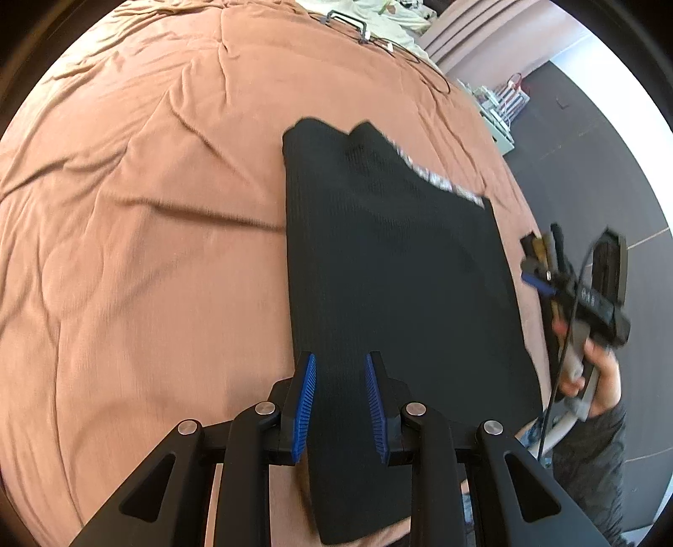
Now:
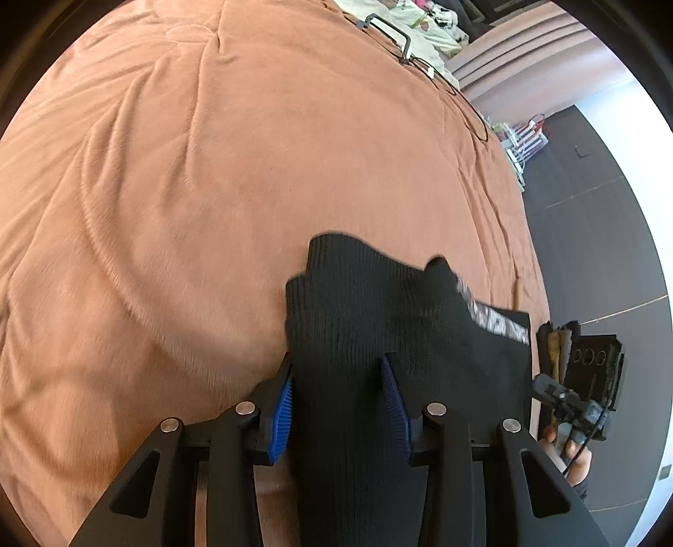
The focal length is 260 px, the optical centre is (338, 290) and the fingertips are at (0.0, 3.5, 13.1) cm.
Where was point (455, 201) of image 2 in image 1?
[413, 132]
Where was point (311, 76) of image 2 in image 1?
[291, 61]
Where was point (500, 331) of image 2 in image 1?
[446, 188]
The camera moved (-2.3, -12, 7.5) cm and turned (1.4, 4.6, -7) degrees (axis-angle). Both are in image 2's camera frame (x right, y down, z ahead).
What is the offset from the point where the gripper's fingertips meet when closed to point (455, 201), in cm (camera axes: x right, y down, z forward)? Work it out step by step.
In image 1: (413, 132)
Lens distortion: too large to triangulate
Depth by eye ≈ 25.3 cm
Right of the camera ≈ 12.9 cm
Down from the camera ≈ -9.9 cm
From the fingertips = (right, down, depth) − fingertips = (12.9, -9.9, 25.3) − (0.0, 3.5, 13.1) = (12.9, -13.4, 12.2) cm
Would the fingertips close on that exact spot? no
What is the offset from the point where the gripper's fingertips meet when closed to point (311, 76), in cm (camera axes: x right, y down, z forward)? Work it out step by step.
In image 1: (291, 61)
Lens distortion: too large to triangulate
Depth by eye ≈ 15.8 cm
Right of the camera ≈ -2.2 cm
Down from the camera ≈ -17.6 cm
From the fingertips = (right, down, depth) − fingertips = (-2.2, -17.6, 15.8) − (0.0, 3.5, 13.1) = (-2.2, -21.1, 2.7) cm
Would the fingertips close on that exact spot? no
